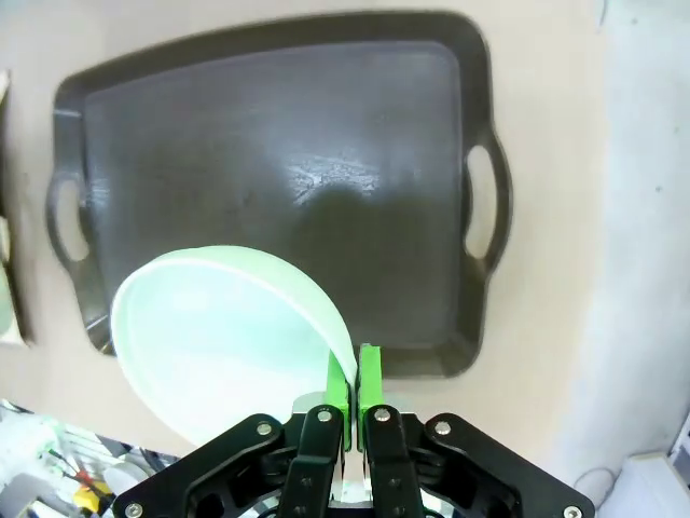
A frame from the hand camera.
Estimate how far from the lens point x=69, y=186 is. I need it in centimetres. 33.1
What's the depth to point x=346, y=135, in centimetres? 28.7
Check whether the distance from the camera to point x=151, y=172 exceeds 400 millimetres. Nope
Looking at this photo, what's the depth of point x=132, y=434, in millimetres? 424
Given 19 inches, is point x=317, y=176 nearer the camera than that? Yep
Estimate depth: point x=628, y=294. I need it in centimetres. 118.6
